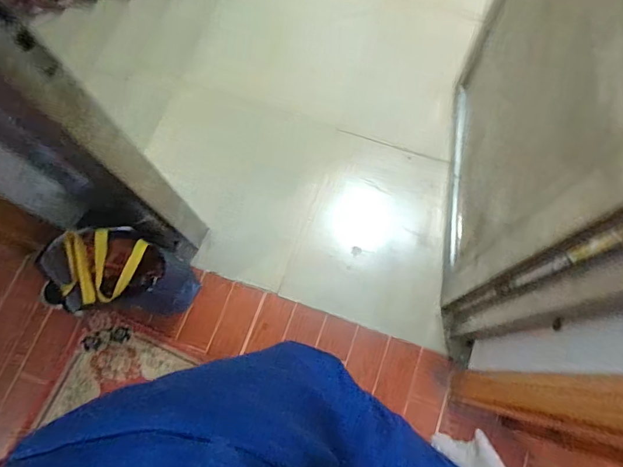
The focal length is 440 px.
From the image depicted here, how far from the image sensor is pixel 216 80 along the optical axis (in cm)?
168.9

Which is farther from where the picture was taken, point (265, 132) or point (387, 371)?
point (265, 132)

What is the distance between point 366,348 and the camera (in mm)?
1290

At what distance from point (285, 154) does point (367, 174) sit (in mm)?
287

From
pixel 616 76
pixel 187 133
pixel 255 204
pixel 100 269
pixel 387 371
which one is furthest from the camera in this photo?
pixel 187 133

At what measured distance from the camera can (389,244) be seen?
137.4 centimetres

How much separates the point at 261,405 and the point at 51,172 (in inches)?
44.64

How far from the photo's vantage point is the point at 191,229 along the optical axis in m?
1.364

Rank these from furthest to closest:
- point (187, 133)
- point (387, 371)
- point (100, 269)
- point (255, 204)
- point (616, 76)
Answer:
point (187, 133)
point (255, 204)
point (387, 371)
point (100, 269)
point (616, 76)

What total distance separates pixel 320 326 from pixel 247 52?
1.042 metres

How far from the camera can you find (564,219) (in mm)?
634

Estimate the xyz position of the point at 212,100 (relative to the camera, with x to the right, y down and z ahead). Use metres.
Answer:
(-0.364, -0.494, 1.654)

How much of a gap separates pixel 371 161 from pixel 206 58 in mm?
806

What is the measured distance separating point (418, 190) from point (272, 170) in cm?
48.1

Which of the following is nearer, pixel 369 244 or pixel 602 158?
pixel 602 158

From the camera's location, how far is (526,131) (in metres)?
0.858

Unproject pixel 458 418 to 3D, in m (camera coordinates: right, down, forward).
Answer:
(0.410, 0.514, 1.215)

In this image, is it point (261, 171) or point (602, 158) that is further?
point (261, 171)

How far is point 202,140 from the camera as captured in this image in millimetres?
1572

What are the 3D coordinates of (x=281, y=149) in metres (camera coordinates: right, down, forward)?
(-0.101, -0.288, 1.515)

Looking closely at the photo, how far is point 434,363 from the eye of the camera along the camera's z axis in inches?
50.12

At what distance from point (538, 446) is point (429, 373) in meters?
0.338

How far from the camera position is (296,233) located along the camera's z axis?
139.5cm
